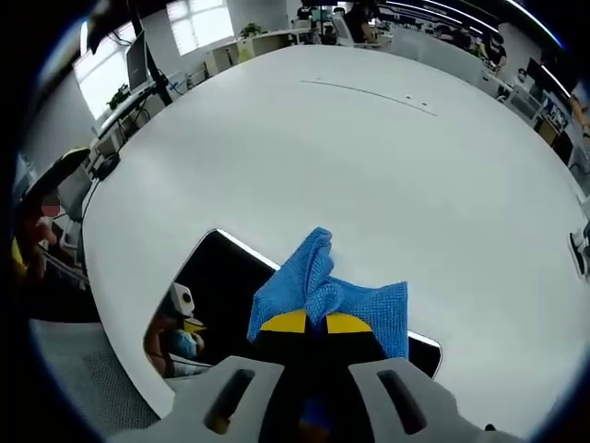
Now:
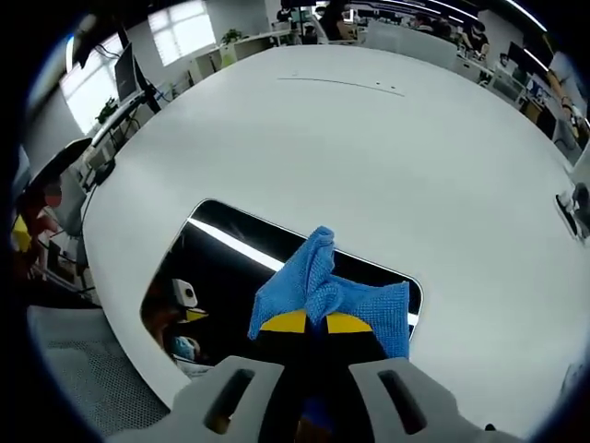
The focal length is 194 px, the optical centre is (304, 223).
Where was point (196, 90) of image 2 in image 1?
[209, 87]
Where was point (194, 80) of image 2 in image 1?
[210, 73]
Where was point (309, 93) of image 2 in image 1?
[327, 100]
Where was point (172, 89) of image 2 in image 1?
[187, 79]
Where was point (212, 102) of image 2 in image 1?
[224, 101]
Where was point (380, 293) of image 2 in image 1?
on the gripper
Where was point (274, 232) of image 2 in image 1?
hidden
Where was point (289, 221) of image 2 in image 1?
hidden
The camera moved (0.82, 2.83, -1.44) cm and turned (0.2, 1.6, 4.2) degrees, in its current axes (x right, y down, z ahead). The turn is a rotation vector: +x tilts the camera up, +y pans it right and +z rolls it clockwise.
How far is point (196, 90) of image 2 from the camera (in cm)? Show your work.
Match in image 1: (209, 87)
Lens distortion: too large to triangulate
Estimated depth ≈ 48.6 cm
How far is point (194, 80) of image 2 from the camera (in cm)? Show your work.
Match in image 1: (210, 73)
Lens distortion: too large to triangulate
Estimated depth ≈ 289.2 cm
